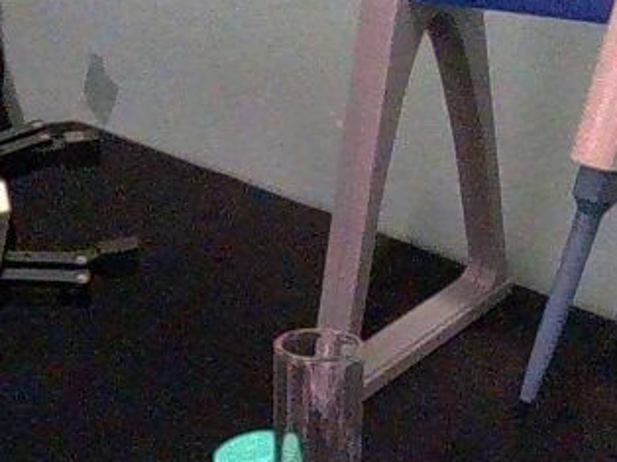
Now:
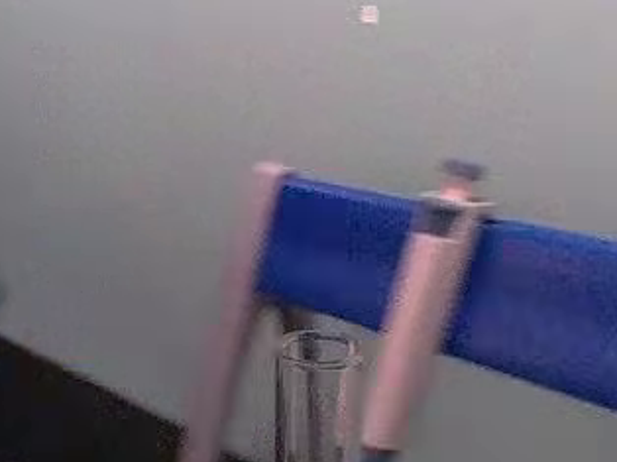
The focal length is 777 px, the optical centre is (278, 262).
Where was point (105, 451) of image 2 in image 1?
[241, 239]
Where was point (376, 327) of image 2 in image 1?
[588, 15]
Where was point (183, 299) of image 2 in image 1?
[311, 61]
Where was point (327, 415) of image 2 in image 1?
moved
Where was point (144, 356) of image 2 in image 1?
[272, 136]
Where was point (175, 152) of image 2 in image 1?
out of view
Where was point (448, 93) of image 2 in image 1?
out of view
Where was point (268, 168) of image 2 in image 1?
out of view
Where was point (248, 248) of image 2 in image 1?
out of view
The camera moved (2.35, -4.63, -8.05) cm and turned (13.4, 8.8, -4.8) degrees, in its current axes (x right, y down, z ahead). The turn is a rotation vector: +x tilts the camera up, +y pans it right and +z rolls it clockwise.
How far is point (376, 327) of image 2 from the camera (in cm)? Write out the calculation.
Match in image 1: (588, 15)
Lens distortion: small
Corrected for the turn = (588, 15) rotated by (-13.4, -8.8, 4.8) degrees = (457, 231)
Disparity in y = 231 − 327 = -96 px
Pixels from centre = 231 − 262 = -31 px
Depth = (focal length × move down − pixels from centre × move ahead) / disparity = (777 × (-4.63) − (-31) × (-8.05)) / (-96) = (-3597.51 − 249.55) / (-96) = -3847.06 / (-96) = 40.1 cm
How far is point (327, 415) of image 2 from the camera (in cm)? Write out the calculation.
Match in image 1: it moved, so can't triangulate
Estimated depth ≈ 13.9 cm
